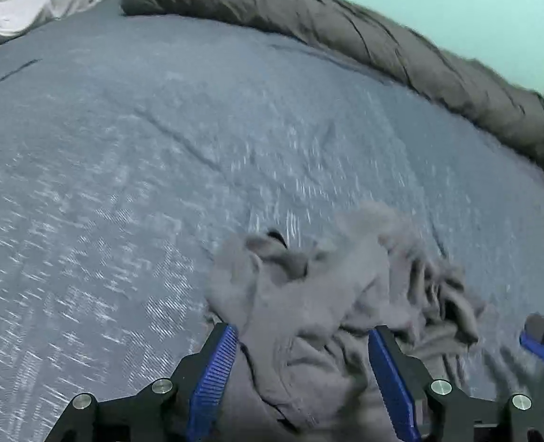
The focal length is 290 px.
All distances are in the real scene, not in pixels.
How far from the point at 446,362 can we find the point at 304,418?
0.387 ft

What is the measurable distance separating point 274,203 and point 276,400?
0.466ft

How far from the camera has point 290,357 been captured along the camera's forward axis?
0.139 metres

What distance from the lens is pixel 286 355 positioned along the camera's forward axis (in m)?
0.139

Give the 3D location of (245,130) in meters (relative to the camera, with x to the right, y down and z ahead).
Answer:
(-0.028, -0.093, 0.286)

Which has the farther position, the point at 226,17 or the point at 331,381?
the point at 226,17

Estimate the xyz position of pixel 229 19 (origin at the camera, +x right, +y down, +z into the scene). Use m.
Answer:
(-0.132, -0.563, 0.659)

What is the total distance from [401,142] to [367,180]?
7.10 inches

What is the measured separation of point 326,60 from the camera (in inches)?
25.38

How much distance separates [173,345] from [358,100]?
0.502 meters

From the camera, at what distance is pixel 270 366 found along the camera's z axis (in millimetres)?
133

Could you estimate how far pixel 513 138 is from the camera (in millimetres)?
741

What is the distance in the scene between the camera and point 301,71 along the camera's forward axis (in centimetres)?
50.6

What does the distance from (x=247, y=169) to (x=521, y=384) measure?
32.1 cm

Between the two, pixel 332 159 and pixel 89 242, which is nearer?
pixel 89 242

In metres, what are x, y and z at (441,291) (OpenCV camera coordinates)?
(0.128, 0.051, 0.187)

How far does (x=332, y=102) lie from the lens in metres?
0.427

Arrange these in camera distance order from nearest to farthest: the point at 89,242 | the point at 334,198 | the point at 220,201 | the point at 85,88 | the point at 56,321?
1. the point at 56,321
2. the point at 89,242
3. the point at 220,201
4. the point at 334,198
5. the point at 85,88

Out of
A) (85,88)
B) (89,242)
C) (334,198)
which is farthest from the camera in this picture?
(85,88)

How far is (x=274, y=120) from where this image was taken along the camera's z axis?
32.0 cm

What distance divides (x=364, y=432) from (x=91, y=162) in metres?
0.263

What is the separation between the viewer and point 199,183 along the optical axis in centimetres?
21.3

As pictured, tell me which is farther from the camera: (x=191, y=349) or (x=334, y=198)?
(x=334, y=198)
